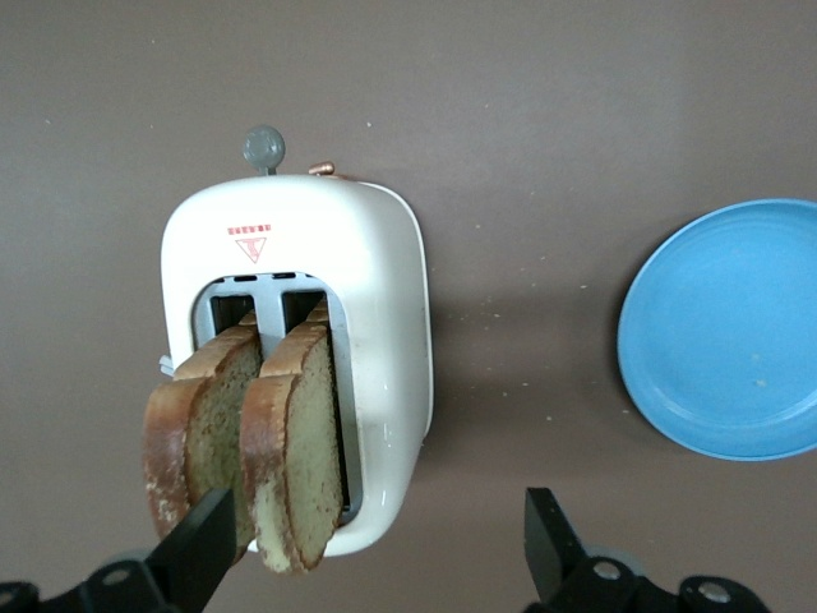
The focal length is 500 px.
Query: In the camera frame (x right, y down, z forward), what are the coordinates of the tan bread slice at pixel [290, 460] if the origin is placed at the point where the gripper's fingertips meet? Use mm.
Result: (-42, 1, 47)
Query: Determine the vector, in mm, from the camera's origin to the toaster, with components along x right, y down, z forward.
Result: (-73, -35, 254)
